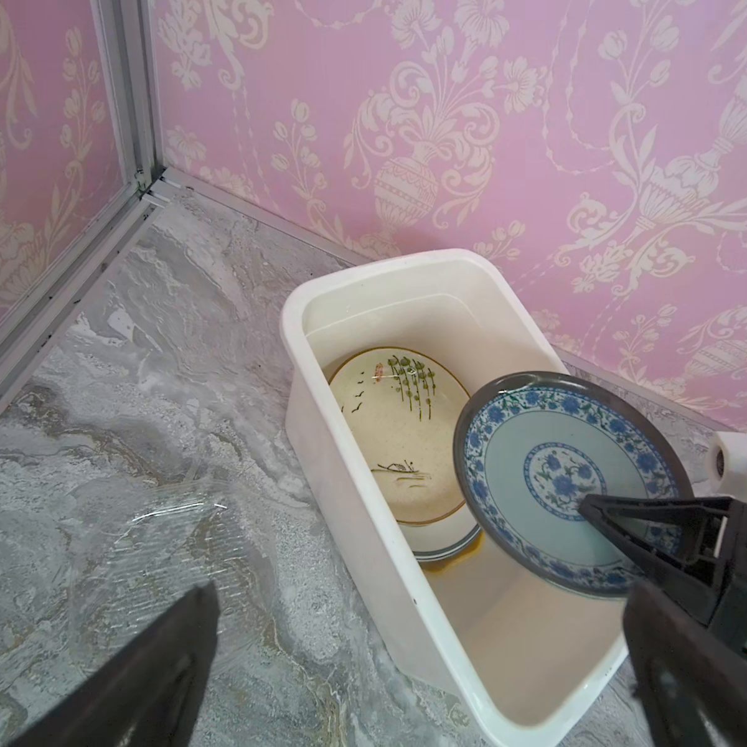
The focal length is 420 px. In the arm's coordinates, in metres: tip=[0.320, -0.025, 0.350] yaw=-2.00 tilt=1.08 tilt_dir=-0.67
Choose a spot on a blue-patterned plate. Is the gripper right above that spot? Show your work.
Blue-patterned plate: at (552, 439)
Spot straight below the gripper: (252, 643)
Error right in the image ≈ 0.152 m
Error up in the image ≈ 0.108 m
Image right, in the arm's axes = (cos(yaw), sin(yaw)) = (cos(-2.00), sin(-2.00)) = (-0.416, -0.909)
Image up, in the arm's axes = (-sin(yaw), cos(yaw)) = (0.909, -0.416)
Move = error right × image right + error up × image up = 0.152 × (-0.416, -0.909) + 0.108 × (0.909, -0.416) = (0.035, -0.183) m
New position = tip + move = (0.320, -0.025) + (0.035, -0.183) = (0.355, -0.208) m
Length of the move = √(0.035² + (-0.183)²) = 0.186 m
Lined up (within 0.02 m)? 0.186 ≥ 0.02, so no
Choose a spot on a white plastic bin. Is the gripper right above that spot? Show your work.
White plastic bin: at (515, 652)
Spot straight below the gripper: (252, 643)
Error right in the image ≈ 0.200 m
Error up in the image ≈ -0.007 m
Image right, in the arm's axes = (cos(yaw), sin(yaw)) = (cos(-2.00), sin(-2.00)) = (-0.416, -0.909)
Image up, in the arm's axes = (-sin(yaw), cos(yaw)) = (0.909, -0.416)
Move = error right × image right + error up × image up = 0.200 × (-0.416, -0.909) + (-0.007) × (0.909, -0.416) = (-0.090, -0.179) m
New position = tip + move = (0.320, -0.025) + (-0.090, -0.179) = (0.230, -0.204) m
Length of the move = √((-0.090)² + (-0.179)²) = 0.200 m
Lined up (within 0.02 m)? 0.200 ≥ 0.02, so no
